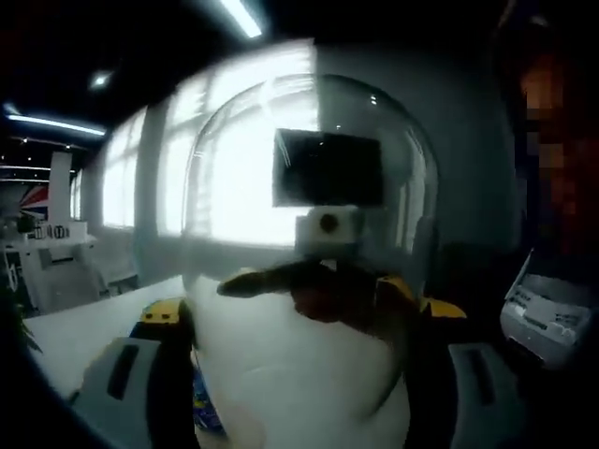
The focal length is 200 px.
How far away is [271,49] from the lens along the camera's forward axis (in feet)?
4.694

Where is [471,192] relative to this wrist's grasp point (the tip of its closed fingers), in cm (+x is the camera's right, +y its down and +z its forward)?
(106.2, -21.3, 79.8)

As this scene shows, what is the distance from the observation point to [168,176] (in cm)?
169.2

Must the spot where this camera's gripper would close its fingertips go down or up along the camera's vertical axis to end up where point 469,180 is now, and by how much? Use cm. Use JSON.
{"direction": "up", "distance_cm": 29.2}

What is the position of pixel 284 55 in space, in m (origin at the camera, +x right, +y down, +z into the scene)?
(-0.181, -1.510, 1.386)

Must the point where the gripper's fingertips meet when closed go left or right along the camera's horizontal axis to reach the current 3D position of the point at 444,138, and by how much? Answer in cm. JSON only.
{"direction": "right", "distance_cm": 91.6}

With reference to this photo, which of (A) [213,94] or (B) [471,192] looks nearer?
(B) [471,192]

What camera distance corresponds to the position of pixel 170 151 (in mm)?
1715

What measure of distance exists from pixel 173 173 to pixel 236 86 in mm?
1065

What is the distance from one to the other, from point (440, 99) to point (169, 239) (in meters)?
2.642

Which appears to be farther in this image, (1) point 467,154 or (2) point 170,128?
(2) point 170,128

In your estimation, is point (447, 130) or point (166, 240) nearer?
point (447, 130)

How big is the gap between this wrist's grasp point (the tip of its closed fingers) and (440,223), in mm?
1213

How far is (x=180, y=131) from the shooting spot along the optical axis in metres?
1.692

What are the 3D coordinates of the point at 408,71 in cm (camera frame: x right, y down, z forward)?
(79.4, -111.7, 104.8)

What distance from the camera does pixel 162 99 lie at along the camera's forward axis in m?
1.874

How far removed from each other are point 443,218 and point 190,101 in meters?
2.601

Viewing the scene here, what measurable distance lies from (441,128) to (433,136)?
0.308ft

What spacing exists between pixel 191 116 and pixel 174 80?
3.512 feet

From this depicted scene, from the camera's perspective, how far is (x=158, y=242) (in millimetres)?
1714

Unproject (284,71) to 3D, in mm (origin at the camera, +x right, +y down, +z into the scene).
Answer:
(-178, -1278, 1386)

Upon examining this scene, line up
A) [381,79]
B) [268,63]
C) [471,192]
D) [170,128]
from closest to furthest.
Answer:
[471,192] → [381,79] → [268,63] → [170,128]

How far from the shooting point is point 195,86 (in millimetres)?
1686

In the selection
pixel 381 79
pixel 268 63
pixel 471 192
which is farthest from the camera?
pixel 268 63

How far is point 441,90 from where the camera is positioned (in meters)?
0.965

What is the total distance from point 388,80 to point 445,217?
3.430 ft

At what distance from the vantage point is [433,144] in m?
1.014
